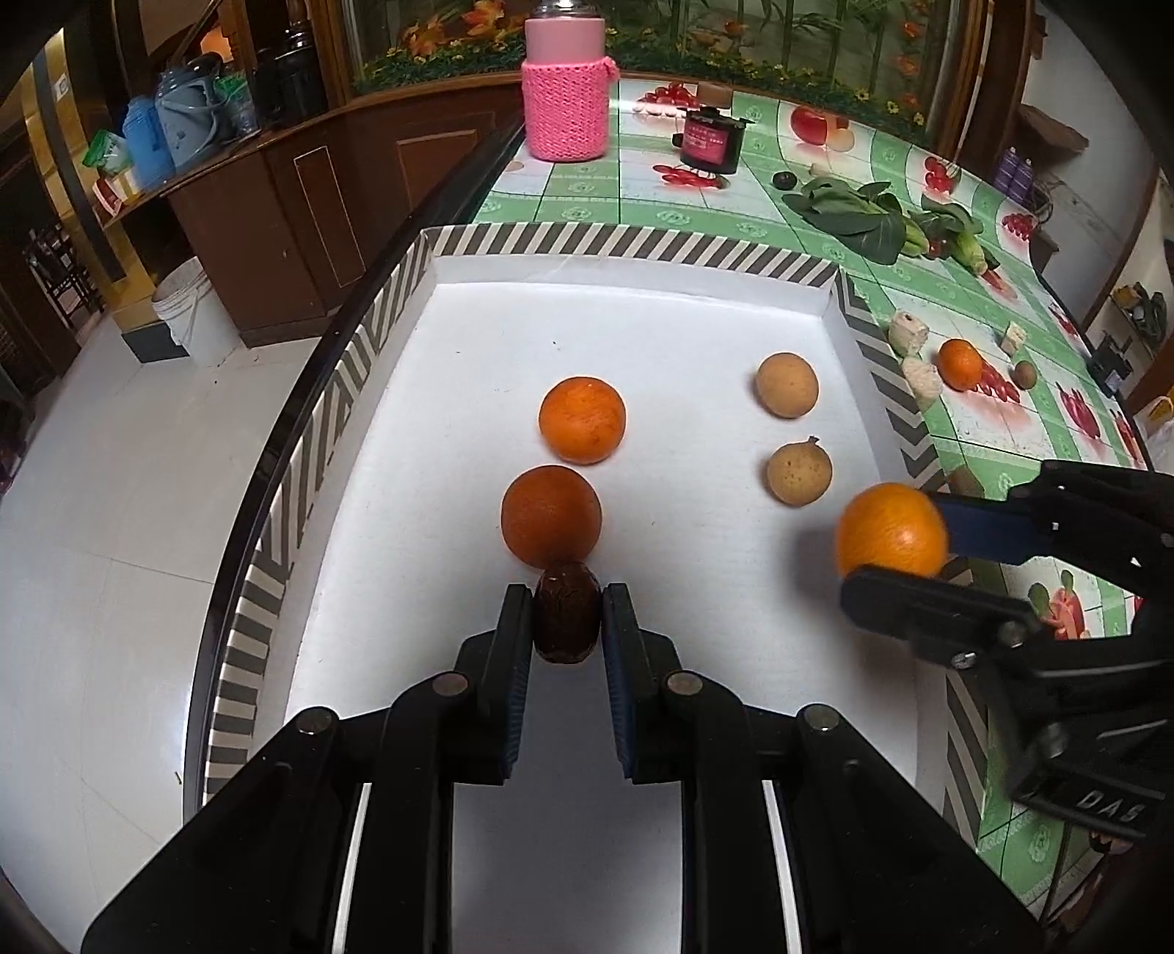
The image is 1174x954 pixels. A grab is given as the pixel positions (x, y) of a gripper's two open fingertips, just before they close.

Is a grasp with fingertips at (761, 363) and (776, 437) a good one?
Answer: Yes

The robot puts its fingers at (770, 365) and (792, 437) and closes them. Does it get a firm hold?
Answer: Yes

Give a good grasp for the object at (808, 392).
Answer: [[732, 371], [831, 429]]

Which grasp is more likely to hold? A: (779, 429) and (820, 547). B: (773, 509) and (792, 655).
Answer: A

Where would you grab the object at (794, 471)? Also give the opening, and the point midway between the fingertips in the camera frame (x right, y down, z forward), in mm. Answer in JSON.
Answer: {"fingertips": [[745, 446], [835, 522]], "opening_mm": 45, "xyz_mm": [84, 1, 154]}

